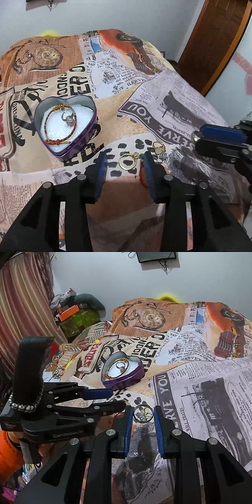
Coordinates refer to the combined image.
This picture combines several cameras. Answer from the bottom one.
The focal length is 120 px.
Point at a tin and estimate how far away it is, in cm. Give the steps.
Position in the image: (126, 382)
Endpoints: (100, 378), (141, 360)
Apparent size = √((141 - 100)² + (378 - 360)²) = 45 px
Real size ≈ 10.1 cm
Depth = focal length · real size / apparent size = 120 · 10.1 / 45 = 26.9 cm
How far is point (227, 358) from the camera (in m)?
0.244
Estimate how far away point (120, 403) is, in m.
0.165
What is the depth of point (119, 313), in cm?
56.6
